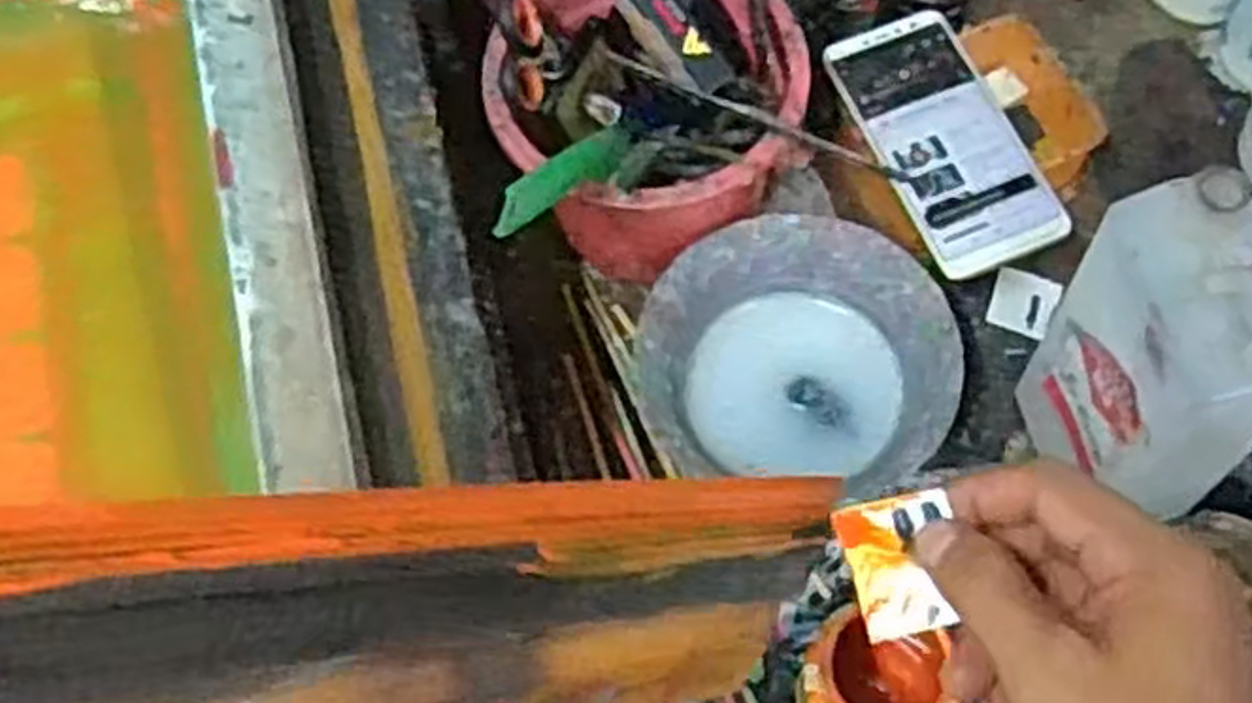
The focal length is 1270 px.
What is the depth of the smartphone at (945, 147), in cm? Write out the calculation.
Opposite edges: (870, 28), (1014, 264)
Physical span parallel to the image plane ≈ 14.9 cm
Span in the image = √((1014 - 870)² + (264 - 28)²) = 276 px
Depth = focal length × physical span / span in the image = 1270 × 14.9 / 276 = 68.6 cm
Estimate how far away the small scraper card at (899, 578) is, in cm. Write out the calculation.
Opposite edges: (886, 496), (917, 639)
Physical span parallel to the image plane ≈ 4.4 cm
Span in the image = √((917 - 886)² + (639 - 496)²) = 146 px
Depth = focal length × physical span / span in the image = 1270 × 4.4 / 146 = 38.3 cm
